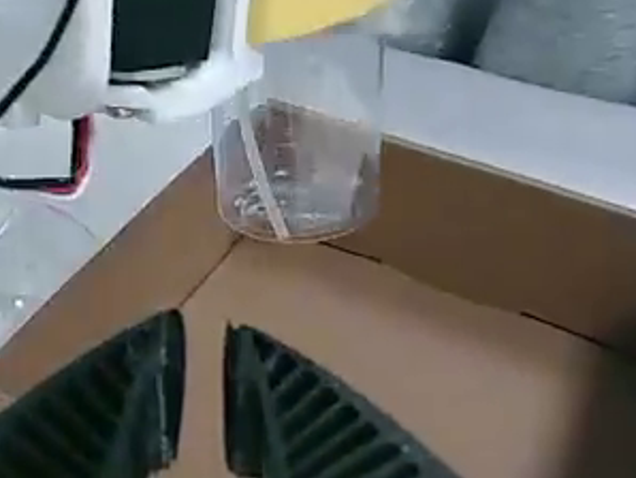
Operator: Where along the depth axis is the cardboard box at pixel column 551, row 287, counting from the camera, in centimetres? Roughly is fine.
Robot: The z-distance from the camera to the cardboard box at pixel column 551, row 287 is 34 cm.
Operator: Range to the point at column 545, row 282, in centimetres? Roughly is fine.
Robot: In camera coordinates, the point at column 545, row 282 has a depth of 34 cm.
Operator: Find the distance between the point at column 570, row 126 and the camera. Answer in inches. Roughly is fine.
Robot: The z-distance from the camera to the point at column 570, row 126 is 19 in.
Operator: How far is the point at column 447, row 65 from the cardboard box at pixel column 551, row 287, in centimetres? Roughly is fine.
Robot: The straight-line distance between the point at column 447, row 65 and the cardboard box at pixel column 551, row 287 is 22 cm.
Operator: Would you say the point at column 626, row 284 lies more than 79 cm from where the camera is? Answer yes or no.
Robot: no
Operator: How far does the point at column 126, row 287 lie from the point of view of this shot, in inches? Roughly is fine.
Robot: The range from the camera to the point at column 126, row 287 is 12 in.
